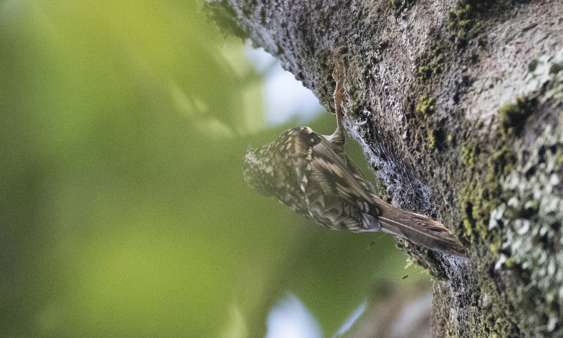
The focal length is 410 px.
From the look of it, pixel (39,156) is 11 inches from the camera.
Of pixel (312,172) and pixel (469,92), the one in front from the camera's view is pixel (469,92).
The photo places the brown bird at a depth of 7 inches.
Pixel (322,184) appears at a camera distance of 7 inches.
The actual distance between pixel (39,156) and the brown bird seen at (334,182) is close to 8 inches.
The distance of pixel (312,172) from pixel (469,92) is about 3 inches.
